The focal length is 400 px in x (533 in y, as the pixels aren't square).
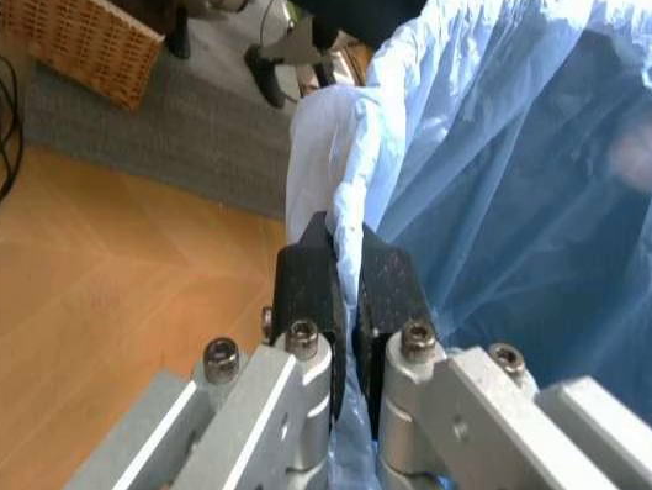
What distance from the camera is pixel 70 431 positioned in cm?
66.9

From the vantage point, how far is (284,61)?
122.2 cm

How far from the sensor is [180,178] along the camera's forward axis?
1020 millimetres

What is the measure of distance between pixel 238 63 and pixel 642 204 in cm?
124.1

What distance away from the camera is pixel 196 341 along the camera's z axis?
2.868ft

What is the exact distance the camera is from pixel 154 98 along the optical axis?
996 millimetres

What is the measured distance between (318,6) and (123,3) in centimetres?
78.9

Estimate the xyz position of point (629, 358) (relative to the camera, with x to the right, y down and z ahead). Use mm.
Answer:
(155, 44, 213)

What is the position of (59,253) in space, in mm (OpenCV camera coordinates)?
(-558, 13, 792)

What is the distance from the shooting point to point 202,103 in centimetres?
108.9

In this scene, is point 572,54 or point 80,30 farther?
point 80,30

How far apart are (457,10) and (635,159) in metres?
0.109

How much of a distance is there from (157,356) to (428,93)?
79.5 cm

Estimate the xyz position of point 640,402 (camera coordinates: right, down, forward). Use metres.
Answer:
(0.159, 0.060, 0.211)

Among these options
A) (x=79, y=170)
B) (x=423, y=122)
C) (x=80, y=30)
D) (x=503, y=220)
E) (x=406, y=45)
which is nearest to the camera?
(x=406, y=45)

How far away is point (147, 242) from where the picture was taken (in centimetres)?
91.8

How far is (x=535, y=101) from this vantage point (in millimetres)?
184

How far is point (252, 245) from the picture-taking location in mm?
1095

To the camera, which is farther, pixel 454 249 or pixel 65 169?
pixel 65 169

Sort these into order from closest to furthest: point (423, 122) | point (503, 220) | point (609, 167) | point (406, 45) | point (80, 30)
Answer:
point (406, 45)
point (423, 122)
point (609, 167)
point (503, 220)
point (80, 30)

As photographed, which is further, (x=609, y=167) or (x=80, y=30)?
(x=80, y=30)

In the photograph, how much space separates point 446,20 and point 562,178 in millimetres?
102

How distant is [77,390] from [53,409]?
42mm
